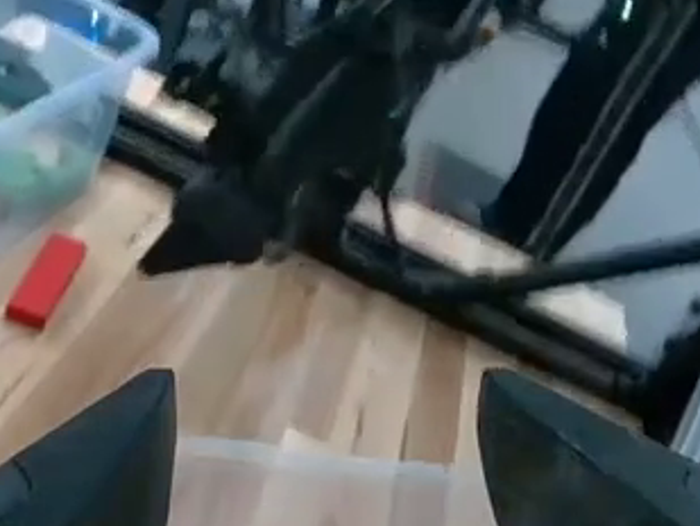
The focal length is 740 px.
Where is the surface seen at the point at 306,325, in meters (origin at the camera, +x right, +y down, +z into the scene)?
(-0.038, 0.053, 0.625)

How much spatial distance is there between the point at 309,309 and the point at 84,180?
22.1 cm

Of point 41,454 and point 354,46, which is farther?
point 354,46

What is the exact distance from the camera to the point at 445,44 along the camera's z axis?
1.264 feet

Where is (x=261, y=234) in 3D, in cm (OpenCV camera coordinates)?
(-4.8, -1.5, 39.0)

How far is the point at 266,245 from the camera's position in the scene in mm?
394

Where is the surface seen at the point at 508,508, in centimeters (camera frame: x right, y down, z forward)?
(2.0, 3.2, 9.8)

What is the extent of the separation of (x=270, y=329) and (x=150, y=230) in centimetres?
14.0

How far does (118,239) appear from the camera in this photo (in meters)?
0.60

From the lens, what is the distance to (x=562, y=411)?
0.304 ft

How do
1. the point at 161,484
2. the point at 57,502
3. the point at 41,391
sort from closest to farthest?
the point at 57,502, the point at 161,484, the point at 41,391

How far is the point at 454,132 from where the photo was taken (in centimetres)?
310.9

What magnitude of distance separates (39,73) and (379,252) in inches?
13.82

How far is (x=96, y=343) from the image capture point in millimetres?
513

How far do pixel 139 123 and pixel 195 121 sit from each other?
0.232 feet

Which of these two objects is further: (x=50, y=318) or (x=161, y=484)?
(x=50, y=318)

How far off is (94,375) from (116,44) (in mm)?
267

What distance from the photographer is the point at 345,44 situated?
34.7cm

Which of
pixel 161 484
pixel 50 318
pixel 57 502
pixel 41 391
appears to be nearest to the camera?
pixel 57 502

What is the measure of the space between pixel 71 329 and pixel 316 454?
19.8 centimetres

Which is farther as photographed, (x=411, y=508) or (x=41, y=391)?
(x=411, y=508)

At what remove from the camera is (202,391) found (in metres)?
0.52

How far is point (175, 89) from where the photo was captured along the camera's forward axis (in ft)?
1.45
